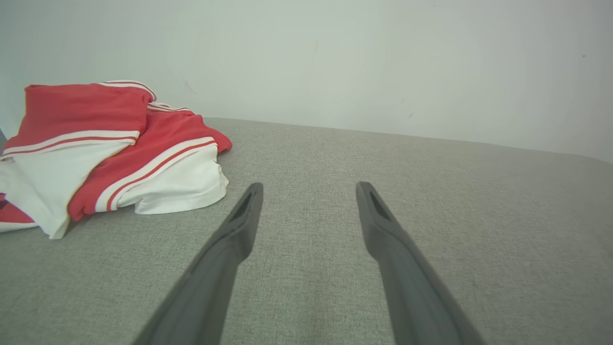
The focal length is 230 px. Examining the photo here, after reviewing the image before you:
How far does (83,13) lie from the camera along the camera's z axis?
20.88 inches

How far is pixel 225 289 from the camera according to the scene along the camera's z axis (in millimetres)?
71

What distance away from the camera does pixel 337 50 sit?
553 mm

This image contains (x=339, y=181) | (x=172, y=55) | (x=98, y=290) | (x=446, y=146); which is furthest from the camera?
(x=172, y=55)

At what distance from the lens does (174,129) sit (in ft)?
0.945

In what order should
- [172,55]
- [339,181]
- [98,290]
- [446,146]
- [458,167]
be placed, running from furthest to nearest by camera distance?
[172,55] → [446,146] → [458,167] → [339,181] → [98,290]

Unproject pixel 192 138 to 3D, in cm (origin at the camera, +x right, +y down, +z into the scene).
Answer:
(-14.5, -5.7, 29.4)

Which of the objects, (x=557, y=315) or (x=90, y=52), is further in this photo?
(x=90, y=52)

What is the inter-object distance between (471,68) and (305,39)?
1.356 feet

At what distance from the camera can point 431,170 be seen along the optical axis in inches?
13.26

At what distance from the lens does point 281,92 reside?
0.613 m

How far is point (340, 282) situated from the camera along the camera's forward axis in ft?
0.635

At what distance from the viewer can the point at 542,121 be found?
602mm

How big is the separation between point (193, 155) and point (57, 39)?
27.33 inches

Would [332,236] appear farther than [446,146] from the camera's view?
No

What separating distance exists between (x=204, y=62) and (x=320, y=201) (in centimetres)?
53.5

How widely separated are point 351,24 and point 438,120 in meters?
0.340

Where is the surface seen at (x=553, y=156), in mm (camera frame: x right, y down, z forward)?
(491, -51, 432)

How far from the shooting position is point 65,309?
0.165 meters

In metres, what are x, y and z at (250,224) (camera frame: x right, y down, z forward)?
(-0.021, 0.016, 0.087)

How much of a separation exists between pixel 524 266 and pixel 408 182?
14.5 centimetres

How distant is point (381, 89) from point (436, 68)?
0.446 ft

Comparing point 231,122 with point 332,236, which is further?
point 231,122
